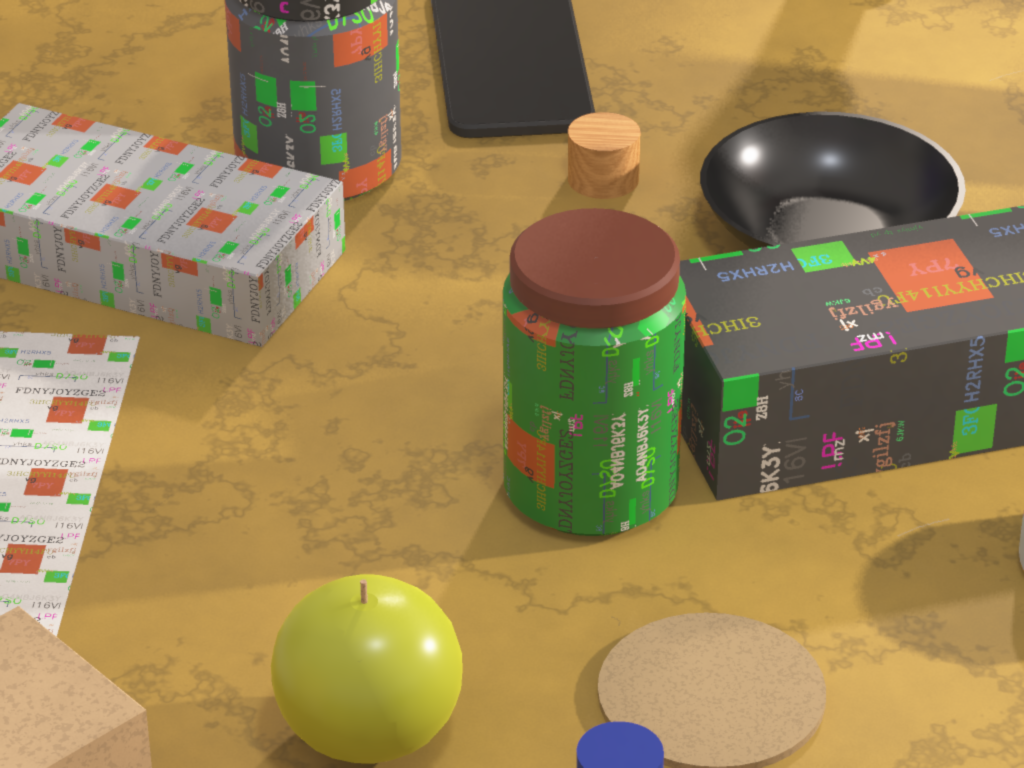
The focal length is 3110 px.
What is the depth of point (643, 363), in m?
1.278
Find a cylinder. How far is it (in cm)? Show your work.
Pixel: (603, 155)
Opposite edges: (604, 112), (604, 198)
Apparent size = 198 - 112 = 86 px
Physical size ≈ 4.4 cm
Distance = focal length × physical size / apparent size = 3110 × 4.4 / 86 = 159.1 cm
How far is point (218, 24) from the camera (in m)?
1.684
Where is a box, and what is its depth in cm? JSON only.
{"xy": [161, 225], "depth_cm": 145.3}
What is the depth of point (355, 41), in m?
1.487
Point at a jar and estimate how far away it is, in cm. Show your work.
Pixel: (592, 371)
Opposite edges: (594, 208), (594, 535)
Apparent size = 535 - 208 = 327 px
Physical size ≈ 13.9 cm
Distance = focal length × physical size / apparent size = 3110 × 13.9 / 327 = 132.2 cm
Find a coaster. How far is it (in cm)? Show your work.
Pixel: (715, 690)
Opposite edges: (598, 690), (825, 690)
Apparent size = 825 - 598 = 227 px
Physical size ≈ 9.1 cm
Distance = focal length × physical size / apparent size = 3110 × 9.1 / 227 = 124.7 cm
